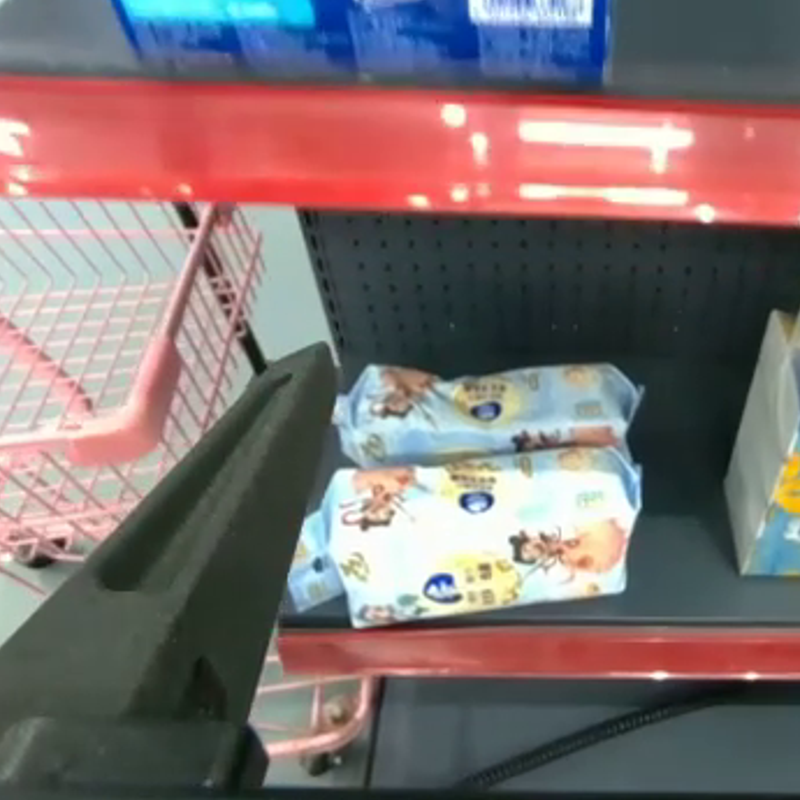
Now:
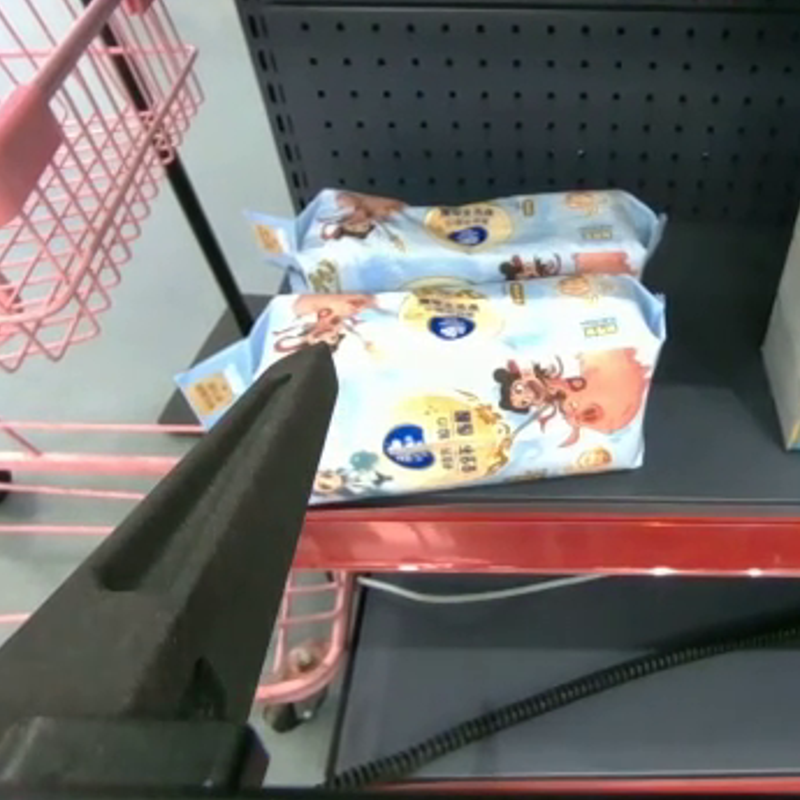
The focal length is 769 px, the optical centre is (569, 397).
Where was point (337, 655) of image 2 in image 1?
[365, 711]
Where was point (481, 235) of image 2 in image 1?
[496, 410]
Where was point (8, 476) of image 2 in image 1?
[64, 545]
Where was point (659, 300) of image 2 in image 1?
[636, 471]
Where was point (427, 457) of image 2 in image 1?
[457, 596]
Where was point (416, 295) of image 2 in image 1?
[447, 471]
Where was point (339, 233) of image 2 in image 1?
[385, 411]
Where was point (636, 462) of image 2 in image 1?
[620, 588]
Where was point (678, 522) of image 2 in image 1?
[653, 639]
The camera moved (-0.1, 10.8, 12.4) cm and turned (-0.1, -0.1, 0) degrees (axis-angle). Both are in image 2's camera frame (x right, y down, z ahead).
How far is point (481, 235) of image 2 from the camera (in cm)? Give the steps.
Match in image 1: (496, 410)
Lens distortion: small
Without the rotation = (496, 410) rotated by (0.1, 0.1, 0) degrees = (497, 409)
Parallax in y = 409 - 235 = 174 px
Pixels from centre = 409 - 397 = 12 px
Depth = (focal length * move down - pixels from centre * move ahead) / parallax = (769 * 10.8 - 12 * 12.4) / 174 = (8305.2 - 148.8) / 174 = 8156.4 / 174 = 46.9 cm
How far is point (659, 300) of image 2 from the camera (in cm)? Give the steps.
Match in image 1: (636, 471)
Lens distortion: small
Without the rotation = (636, 471) rotated by (0.1, 0.1, 0) degrees = (637, 470)
Parallax in y = 470 - 300 = 170 px
Pixels from centre = 470 - 397 = 73 px
Depth = (focal length * move down - pixels from centre * move ahead) / parallax = (769 * 10.8 - 73 * 12.4) / 170 = (8305.2 - 905.2) / 170 = 7400 / 170 = 43.5 cm
